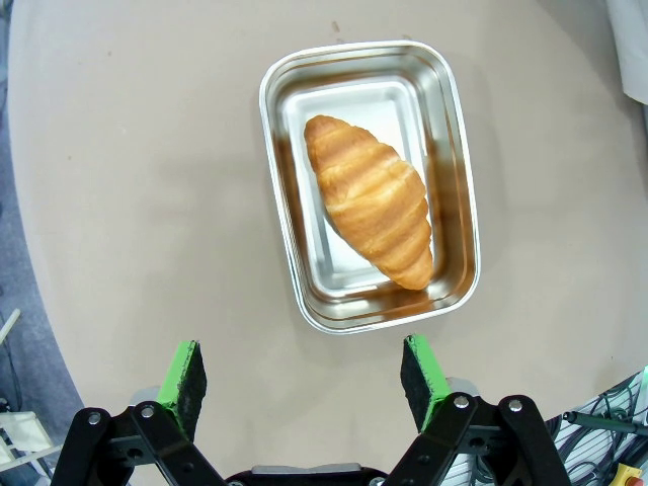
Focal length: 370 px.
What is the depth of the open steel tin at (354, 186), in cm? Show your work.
True size ≈ 14.0 cm
Edges: (275, 200), (470, 168)
Size in pixels = √((470 − 275)² + (200 − 168)²) = 198 px
Depth = focal length × true size ÷ size in pixels = 370 × 14.0 ÷ 198 = 26.2 cm
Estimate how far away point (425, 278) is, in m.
0.275
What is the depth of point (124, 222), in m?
0.278
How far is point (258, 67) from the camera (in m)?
0.261
